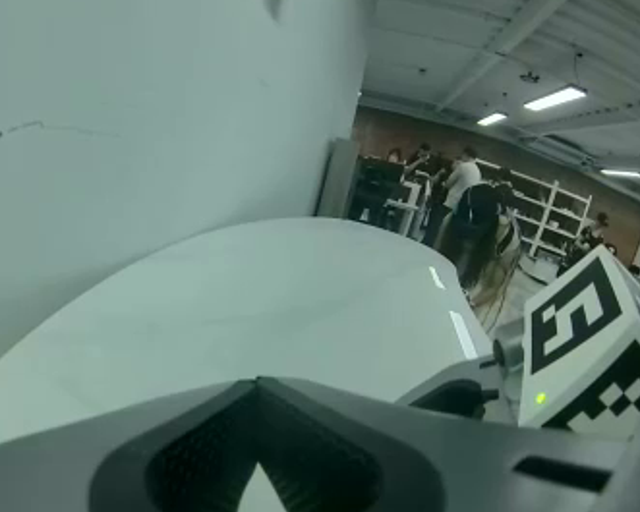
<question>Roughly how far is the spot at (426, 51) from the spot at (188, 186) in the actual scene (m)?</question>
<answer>4.011 meters</answer>
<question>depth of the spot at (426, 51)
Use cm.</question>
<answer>319.5 centimeters</answer>
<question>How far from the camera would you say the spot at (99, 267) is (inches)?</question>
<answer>11.7 inches</answer>
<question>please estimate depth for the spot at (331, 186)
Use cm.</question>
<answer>159.4 centimeters</answer>
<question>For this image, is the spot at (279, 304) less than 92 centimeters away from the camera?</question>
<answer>yes</answer>
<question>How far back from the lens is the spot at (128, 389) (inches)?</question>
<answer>7.5 inches</answer>
